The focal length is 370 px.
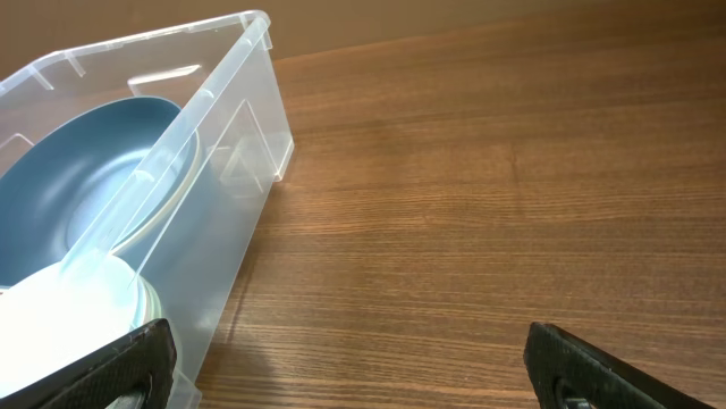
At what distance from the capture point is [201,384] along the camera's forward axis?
9.38 inches

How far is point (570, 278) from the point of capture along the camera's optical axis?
0.24 metres

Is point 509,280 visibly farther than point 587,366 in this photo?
Yes

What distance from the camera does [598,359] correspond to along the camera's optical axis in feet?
0.23

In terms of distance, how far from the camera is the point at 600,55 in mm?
415

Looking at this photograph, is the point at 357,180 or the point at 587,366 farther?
the point at 357,180

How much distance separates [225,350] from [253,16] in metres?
0.28

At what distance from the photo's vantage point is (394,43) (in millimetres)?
549

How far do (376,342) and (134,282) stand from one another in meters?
0.14

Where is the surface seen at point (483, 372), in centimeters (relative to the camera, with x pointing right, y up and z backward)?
(7.1, -9.6, -20.9)

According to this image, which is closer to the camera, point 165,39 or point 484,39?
point 165,39

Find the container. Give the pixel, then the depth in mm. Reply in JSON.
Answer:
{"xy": [216, 135], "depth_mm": 254}

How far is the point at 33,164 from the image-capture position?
1.147 feet

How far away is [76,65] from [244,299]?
0.33 meters

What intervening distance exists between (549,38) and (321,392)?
0.49m

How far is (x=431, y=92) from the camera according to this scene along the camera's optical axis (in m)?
0.43

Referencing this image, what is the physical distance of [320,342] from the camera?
24.2 centimetres

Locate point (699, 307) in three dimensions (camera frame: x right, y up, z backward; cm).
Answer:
(19.5, -6.0, -21.0)
